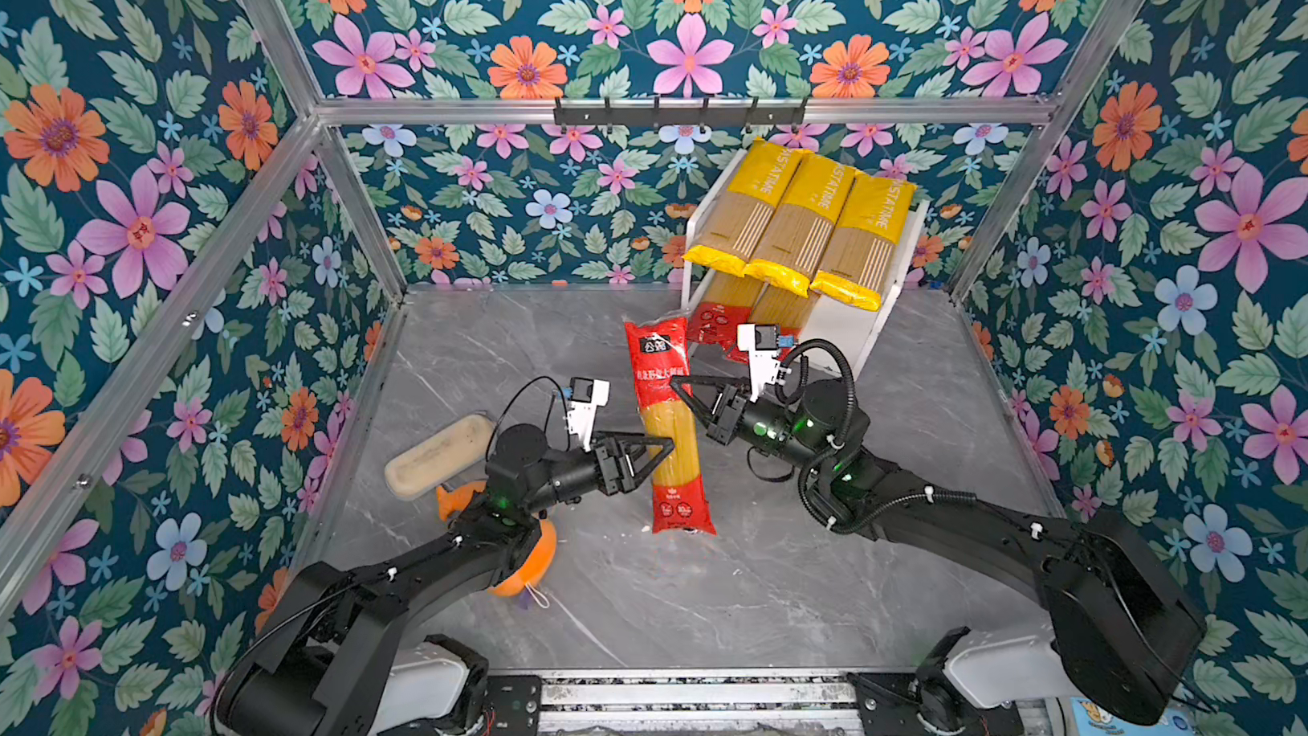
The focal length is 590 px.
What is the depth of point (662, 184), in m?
1.084
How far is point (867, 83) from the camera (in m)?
0.936
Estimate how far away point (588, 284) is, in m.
1.255
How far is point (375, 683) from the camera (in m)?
0.454
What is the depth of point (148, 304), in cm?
67.2
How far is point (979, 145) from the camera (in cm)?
101.4
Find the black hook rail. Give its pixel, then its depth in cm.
(755, 114), 93.6 cm
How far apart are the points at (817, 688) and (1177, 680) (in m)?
0.435
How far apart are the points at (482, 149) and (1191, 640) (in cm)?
106.7
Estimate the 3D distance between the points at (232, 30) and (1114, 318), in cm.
131.1
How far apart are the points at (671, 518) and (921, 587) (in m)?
0.399
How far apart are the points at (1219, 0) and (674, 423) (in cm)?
82.5
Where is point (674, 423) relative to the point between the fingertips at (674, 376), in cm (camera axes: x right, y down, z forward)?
0.0, 5.9, -0.1
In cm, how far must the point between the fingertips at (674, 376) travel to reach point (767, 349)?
12.4
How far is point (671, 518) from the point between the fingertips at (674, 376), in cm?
18.7
